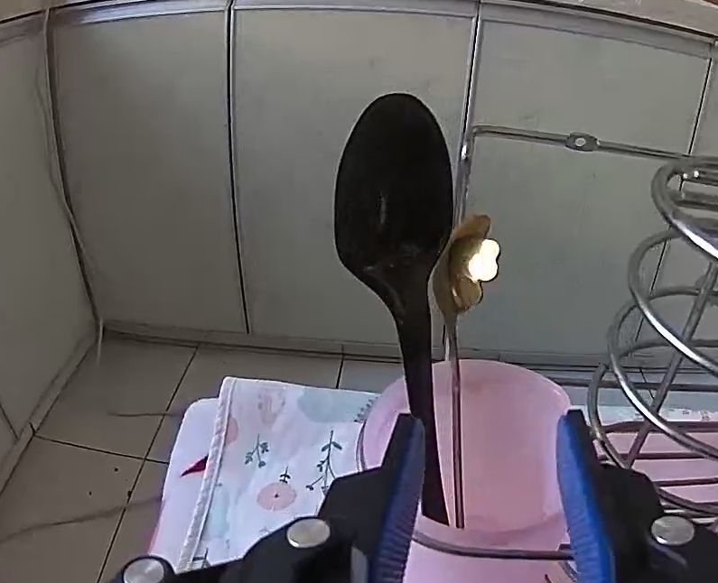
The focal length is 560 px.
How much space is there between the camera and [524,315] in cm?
104.1

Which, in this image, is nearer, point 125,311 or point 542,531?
point 542,531

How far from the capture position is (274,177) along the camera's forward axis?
3.119ft

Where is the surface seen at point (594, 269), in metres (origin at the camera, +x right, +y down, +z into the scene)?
(0.434, -0.042, 0.967)

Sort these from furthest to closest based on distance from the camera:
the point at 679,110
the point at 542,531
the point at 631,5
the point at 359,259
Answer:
the point at 679,110, the point at 631,5, the point at 359,259, the point at 542,531

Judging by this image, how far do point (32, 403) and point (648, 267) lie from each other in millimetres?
1224

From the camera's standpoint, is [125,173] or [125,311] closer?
[125,173]

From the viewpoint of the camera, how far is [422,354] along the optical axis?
15.2cm

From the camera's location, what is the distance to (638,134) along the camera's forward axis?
0.817m

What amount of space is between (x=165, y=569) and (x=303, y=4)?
86.2 centimetres

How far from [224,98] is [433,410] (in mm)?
846

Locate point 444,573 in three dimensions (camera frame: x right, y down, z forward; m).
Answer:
(0.020, 0.079, 0.141)

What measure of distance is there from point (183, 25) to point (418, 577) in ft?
2.975

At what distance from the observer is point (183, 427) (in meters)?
0.357

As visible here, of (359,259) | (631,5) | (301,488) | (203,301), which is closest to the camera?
(359,259)

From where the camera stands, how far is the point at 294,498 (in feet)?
1.004

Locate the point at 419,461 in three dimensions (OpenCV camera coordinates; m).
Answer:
(0.012, 0.036, 0.113)

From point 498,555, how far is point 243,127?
0.887 m

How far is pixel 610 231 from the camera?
92.0cm

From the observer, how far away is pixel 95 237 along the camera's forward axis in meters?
1.066

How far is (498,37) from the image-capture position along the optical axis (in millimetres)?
774

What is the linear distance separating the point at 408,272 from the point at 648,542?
94 millimetres

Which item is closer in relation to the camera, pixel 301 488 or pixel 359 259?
pixel 359 259
